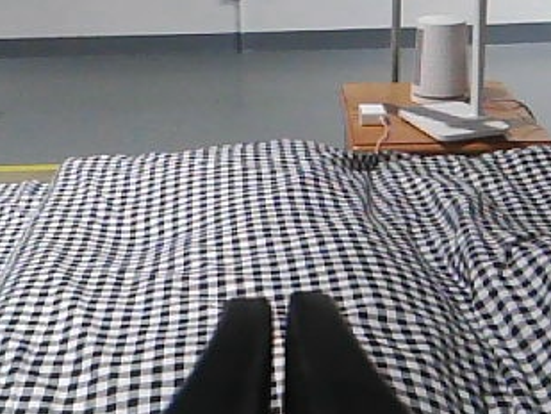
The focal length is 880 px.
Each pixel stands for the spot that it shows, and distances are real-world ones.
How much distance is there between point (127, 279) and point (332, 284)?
0.247 metres

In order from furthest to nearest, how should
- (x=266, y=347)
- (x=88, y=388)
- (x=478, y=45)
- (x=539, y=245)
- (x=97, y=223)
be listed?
(x=478, y=45) > (x=97, y=223) > (x=539, y=245) > (x=88, y=388) > (x=266, y=347)

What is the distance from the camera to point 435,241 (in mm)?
1183

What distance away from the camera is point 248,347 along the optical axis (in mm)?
100

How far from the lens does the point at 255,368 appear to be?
0.312 feet

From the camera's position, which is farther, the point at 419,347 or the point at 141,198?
the point at 141,198

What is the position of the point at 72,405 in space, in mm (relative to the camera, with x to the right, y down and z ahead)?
(-183, 179, 814)

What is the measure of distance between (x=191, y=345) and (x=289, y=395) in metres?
0.793

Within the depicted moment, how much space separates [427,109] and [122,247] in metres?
0.919

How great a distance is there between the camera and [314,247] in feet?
3.520

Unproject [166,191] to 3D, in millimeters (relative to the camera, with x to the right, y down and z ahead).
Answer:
(-159, -22, 1298)

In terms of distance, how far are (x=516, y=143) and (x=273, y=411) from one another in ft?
5.482

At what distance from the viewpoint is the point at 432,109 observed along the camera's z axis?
1858 millimetres

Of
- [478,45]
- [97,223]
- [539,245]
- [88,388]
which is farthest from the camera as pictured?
[478,45]

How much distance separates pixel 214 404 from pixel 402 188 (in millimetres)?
1307

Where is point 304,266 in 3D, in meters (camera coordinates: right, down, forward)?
(0.034, 0.069, 1.026)

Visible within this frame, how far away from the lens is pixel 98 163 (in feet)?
4.756

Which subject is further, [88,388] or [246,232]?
[246,232]

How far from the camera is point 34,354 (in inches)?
35.23

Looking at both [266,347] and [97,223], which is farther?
[97,223]

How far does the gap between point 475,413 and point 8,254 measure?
2.385ft

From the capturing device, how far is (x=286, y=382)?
10.8 cm

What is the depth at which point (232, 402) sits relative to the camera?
0.287 feet
